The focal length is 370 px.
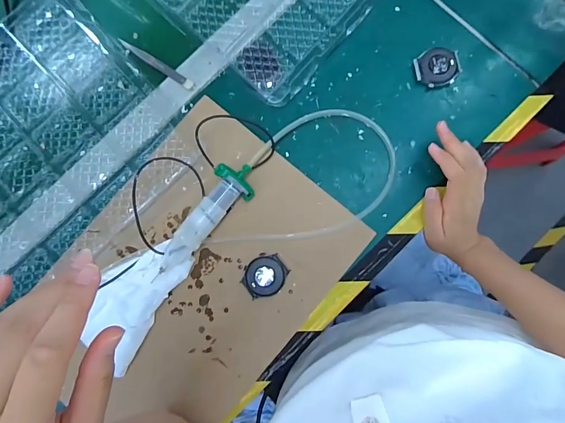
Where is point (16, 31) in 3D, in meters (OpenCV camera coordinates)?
(-0.330, -0.224, 0.460)

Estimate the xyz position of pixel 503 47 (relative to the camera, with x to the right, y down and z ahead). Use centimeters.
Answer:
(26.4, -19.5, 44.0)

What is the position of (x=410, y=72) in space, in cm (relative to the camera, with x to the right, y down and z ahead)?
(15.3, -16.6, 44.1)

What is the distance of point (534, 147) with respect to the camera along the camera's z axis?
3.633 feet

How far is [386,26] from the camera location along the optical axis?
1.467 feet

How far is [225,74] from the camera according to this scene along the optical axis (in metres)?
0.451

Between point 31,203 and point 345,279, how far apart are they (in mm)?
378

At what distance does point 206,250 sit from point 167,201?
0.074 meters

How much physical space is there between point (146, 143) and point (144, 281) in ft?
0.528

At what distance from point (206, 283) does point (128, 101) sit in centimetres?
23.7

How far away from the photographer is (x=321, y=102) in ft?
1.451

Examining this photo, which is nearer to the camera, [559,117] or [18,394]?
[18,394]

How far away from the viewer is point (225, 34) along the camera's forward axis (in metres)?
0.440

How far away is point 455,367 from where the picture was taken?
0.790 feet

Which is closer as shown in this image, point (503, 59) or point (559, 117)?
point (503, 59)

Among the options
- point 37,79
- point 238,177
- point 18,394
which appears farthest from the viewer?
point 37,79

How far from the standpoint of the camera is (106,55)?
45.4 cm

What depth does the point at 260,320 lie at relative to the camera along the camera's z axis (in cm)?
41.0

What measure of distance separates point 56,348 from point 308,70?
38.0cm

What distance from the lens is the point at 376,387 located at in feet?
0.861

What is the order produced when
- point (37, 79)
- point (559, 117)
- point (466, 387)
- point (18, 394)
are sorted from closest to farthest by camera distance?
point (18, 394), point (466, 387), point (37, 79), point (559, 117)

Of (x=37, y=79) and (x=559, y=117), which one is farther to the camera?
(x=559, y=117)

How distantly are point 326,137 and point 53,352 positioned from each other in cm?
35.1
